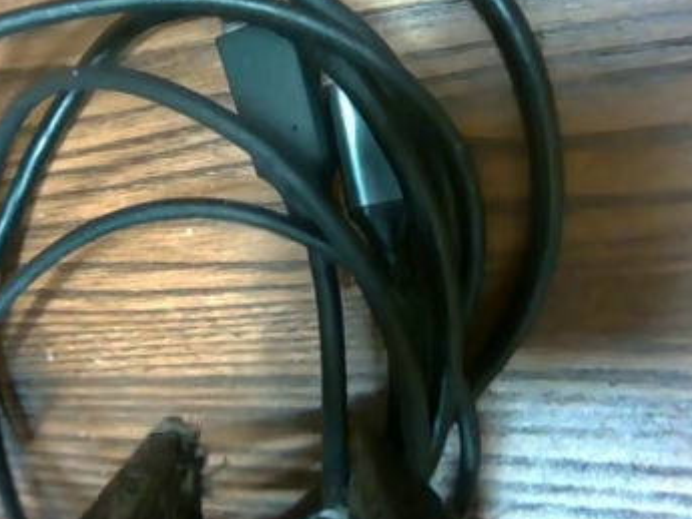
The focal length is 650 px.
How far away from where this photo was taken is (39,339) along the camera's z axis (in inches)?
5.60

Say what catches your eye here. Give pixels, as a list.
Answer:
- cables (51, 99)

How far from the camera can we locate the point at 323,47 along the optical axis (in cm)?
9.8

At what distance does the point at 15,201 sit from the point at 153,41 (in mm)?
46

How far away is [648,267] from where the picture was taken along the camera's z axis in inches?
4.13

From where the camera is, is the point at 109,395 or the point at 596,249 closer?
the point at 596,249

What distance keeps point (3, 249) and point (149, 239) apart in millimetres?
35

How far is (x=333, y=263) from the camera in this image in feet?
0.37

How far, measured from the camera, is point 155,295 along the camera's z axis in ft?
0.43

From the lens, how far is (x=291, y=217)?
0.11 metres

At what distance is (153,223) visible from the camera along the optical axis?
0.13m

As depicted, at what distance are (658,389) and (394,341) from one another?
43 millimetres

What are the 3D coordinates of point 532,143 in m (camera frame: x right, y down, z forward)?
(0.029, -0.018, 0.103)

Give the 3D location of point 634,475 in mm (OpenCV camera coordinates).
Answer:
(47, 35, 114)

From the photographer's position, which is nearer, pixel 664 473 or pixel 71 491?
pixel 664 473

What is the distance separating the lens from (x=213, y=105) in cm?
10.7

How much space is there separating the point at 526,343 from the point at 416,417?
0.02 metres
